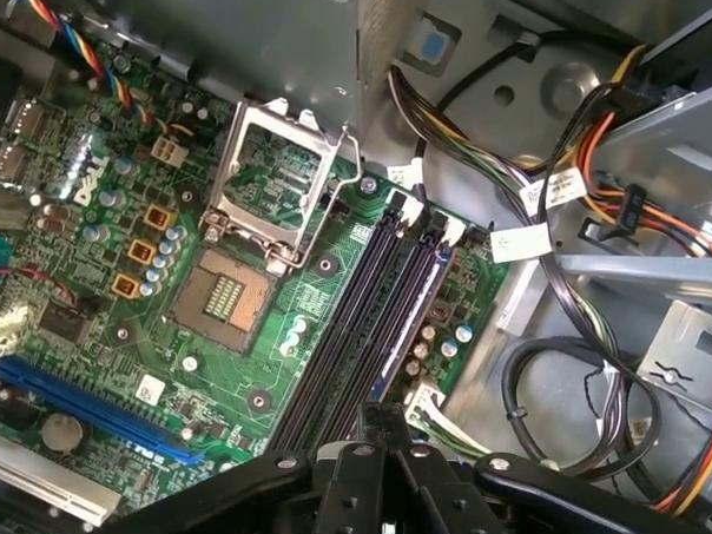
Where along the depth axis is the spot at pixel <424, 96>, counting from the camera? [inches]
About 9.1 inches.
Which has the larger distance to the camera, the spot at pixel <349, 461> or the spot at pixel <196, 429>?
The spot at pixel <196, 429>.
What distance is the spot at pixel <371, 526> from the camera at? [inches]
About 3.1 inches.
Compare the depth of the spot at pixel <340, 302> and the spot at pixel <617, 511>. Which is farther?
The spot at pixel <340, 302>.
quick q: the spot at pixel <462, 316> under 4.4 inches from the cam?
No.
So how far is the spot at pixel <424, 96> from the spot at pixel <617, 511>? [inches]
About 7.7 inches.
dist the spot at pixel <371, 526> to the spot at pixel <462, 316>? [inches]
About 6.2 inches.
